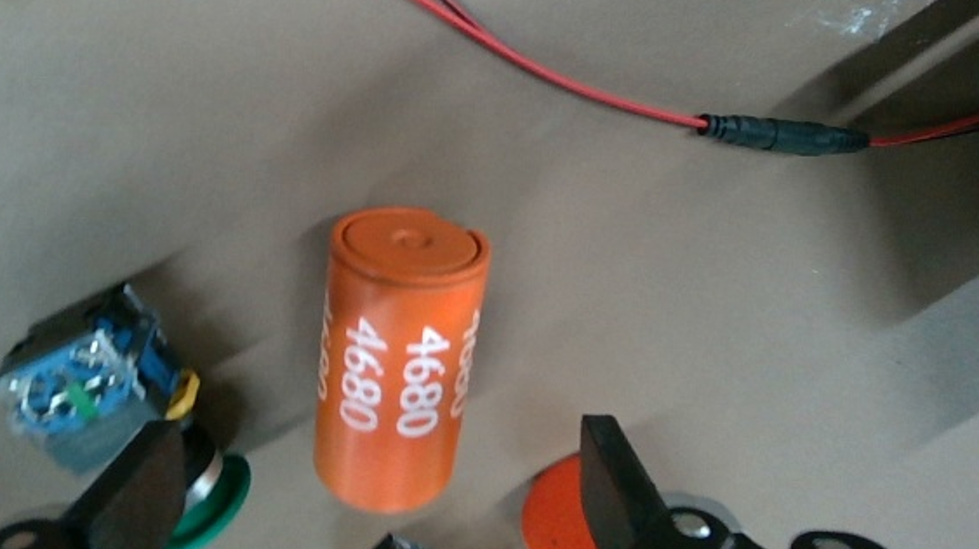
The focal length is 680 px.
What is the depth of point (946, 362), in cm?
27.4
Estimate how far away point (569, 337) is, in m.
0.238
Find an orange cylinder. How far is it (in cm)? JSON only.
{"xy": [399, 362], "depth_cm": 17.6}
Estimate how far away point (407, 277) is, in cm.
16.9
